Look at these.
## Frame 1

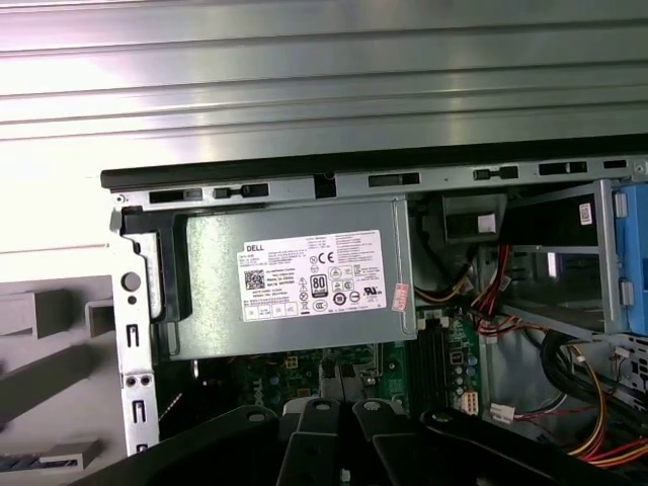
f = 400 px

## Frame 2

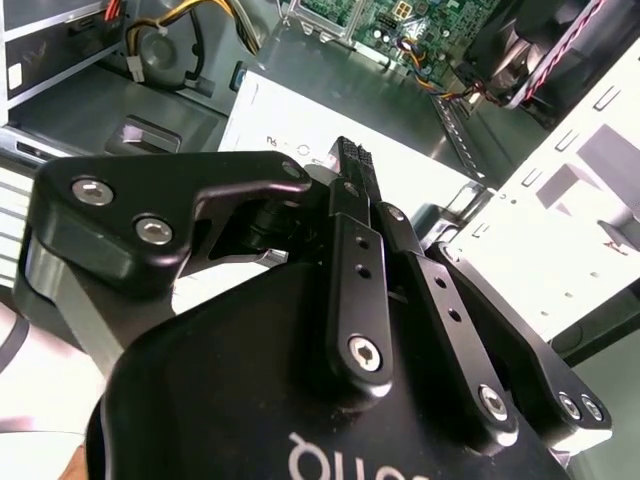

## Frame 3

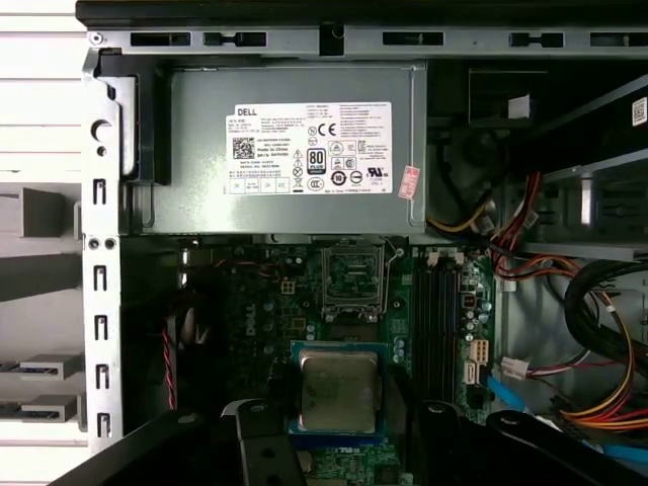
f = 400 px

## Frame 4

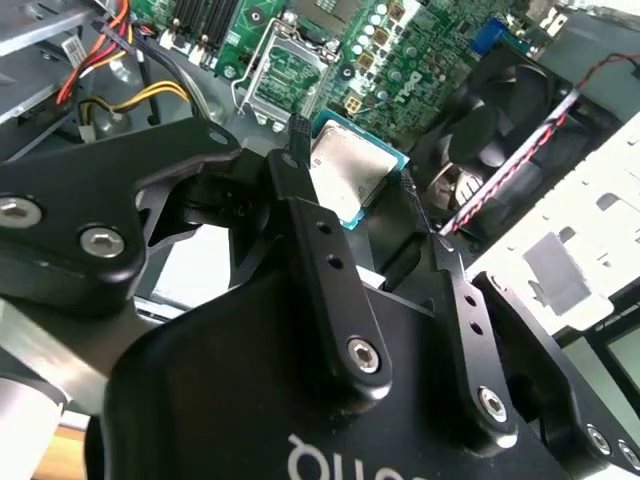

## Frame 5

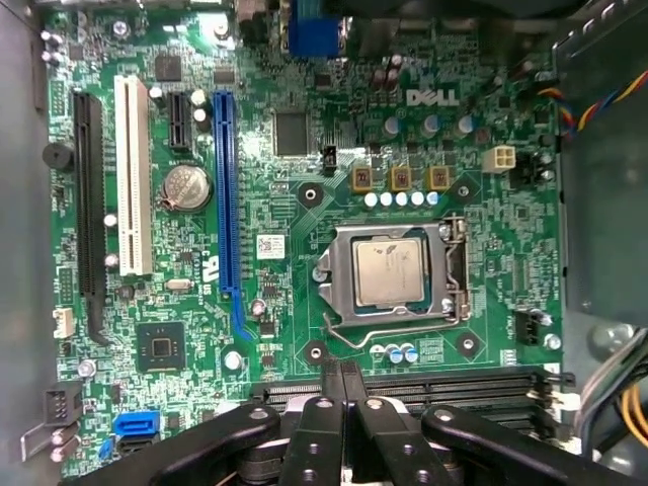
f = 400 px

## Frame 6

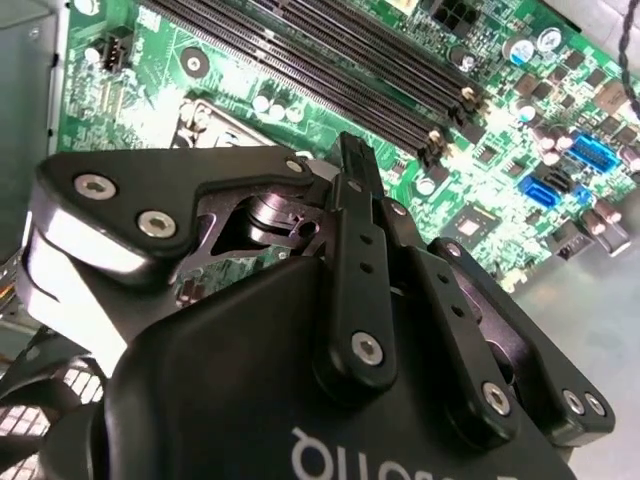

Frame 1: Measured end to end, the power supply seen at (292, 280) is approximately 11.8cm.
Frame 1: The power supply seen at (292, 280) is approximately 7.7cm in width.
